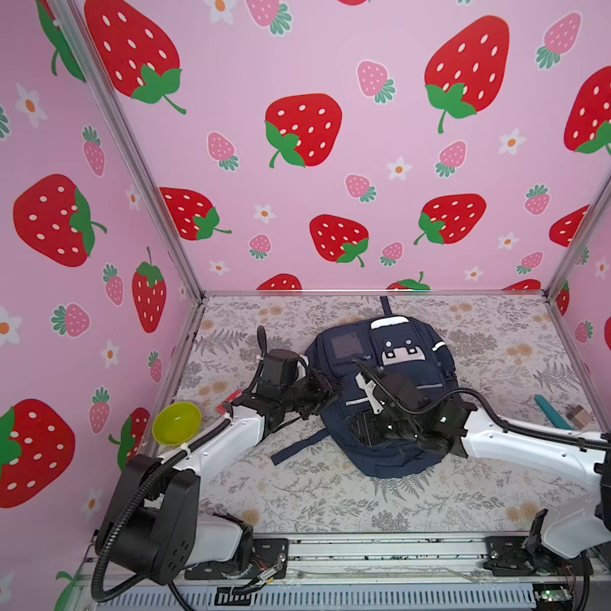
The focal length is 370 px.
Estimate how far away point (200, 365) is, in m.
1.064
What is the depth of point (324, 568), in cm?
74.8
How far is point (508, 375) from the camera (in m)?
1.041
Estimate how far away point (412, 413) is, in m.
0.595
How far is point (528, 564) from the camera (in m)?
0.733
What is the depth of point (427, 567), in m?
0.746
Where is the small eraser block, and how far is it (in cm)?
(581, 417), 93.4 cm
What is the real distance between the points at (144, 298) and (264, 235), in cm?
37.2
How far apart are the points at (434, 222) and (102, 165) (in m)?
0.834
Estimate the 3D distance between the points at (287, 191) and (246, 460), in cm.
69.9
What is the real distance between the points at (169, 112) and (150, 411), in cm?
74.6
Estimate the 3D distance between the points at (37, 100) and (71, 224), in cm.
21.0
